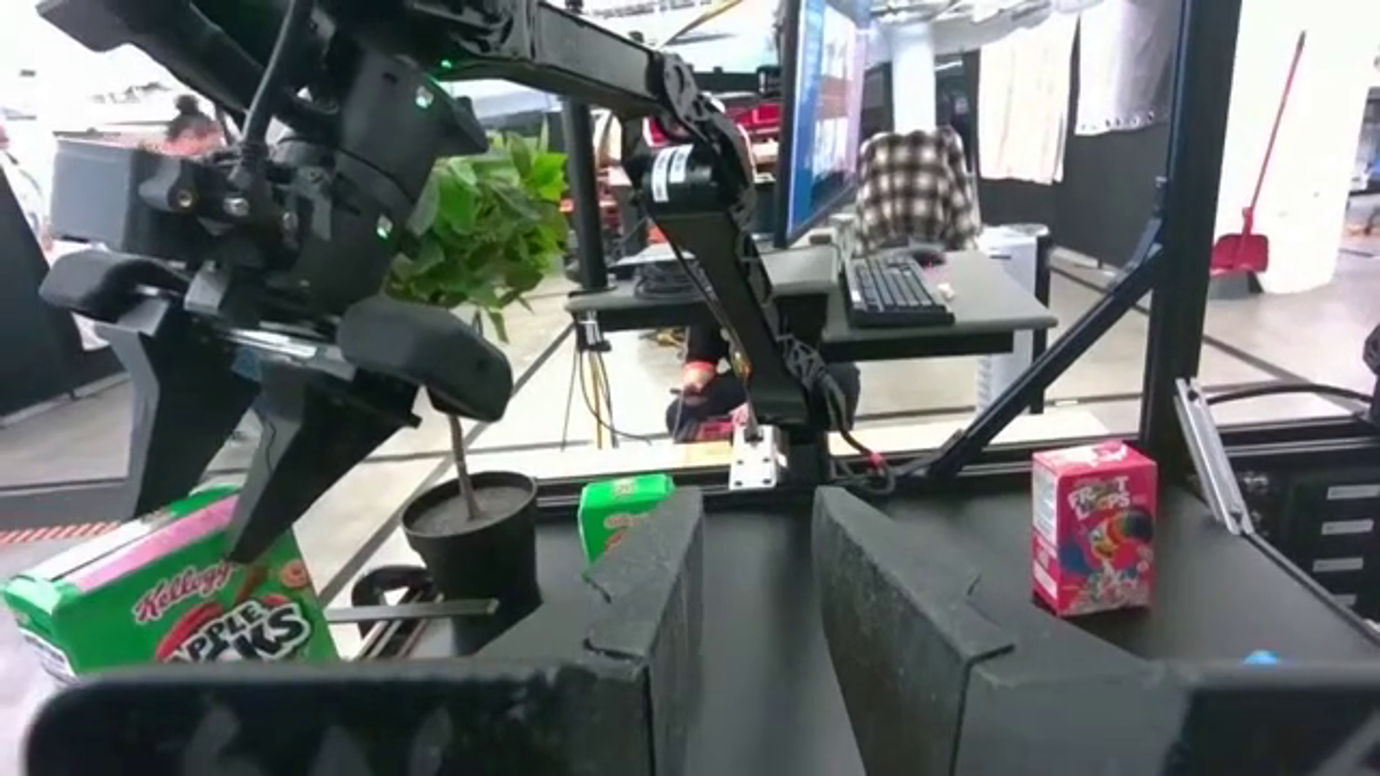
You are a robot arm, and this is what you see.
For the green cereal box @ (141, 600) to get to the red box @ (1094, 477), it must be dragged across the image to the right.
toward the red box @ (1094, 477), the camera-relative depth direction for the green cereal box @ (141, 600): farther
